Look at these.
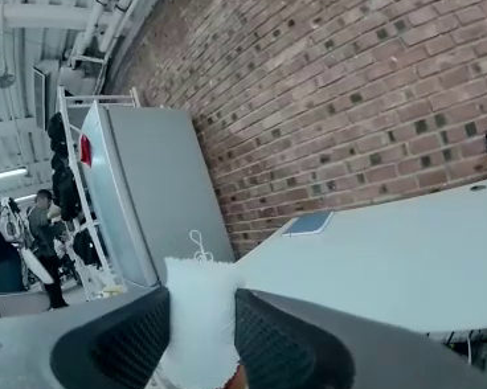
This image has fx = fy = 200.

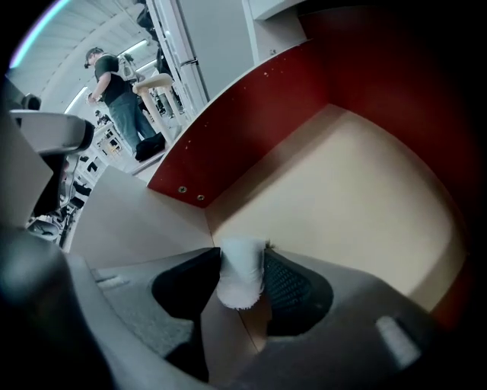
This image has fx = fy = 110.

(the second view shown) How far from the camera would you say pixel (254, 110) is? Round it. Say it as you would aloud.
twelve centimetres
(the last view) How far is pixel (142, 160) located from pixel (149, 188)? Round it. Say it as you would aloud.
fifty centimetres
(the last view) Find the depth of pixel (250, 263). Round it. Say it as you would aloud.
nine centimetres
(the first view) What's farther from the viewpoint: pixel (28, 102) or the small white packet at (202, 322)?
pixel (28, 102)
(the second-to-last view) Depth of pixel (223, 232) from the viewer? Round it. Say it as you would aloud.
one hundred thirteen centimetres
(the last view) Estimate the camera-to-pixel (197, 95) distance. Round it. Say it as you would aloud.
thirty-five centimetres
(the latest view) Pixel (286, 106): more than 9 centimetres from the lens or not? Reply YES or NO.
YES
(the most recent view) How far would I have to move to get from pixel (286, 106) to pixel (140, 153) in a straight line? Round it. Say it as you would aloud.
sixty-two centimetres
